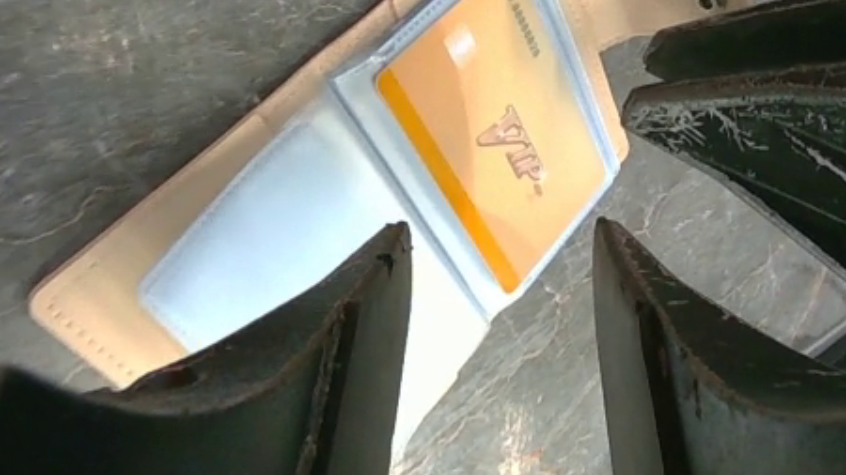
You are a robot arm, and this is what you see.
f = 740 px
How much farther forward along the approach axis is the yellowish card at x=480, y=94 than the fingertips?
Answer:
2.3 in.
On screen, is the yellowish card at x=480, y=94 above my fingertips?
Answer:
Yes.
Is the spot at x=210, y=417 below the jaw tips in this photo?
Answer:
Yes.
